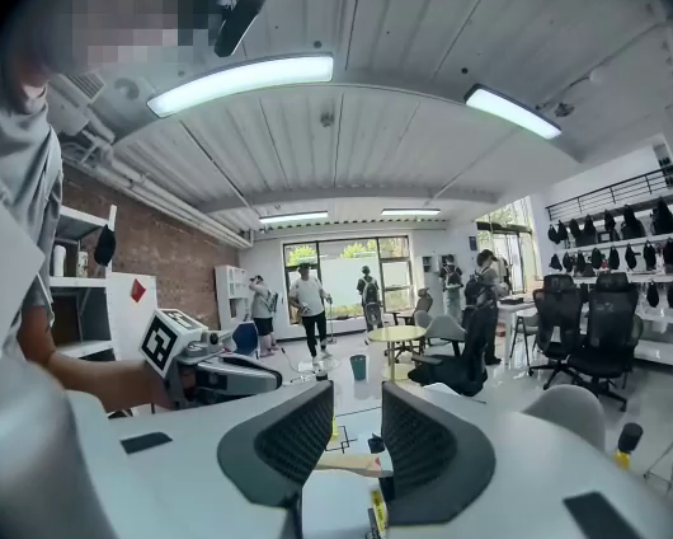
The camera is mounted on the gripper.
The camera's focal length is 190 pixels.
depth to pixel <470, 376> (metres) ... 1.05
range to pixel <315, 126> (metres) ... 1.82
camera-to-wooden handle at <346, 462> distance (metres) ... 0.23
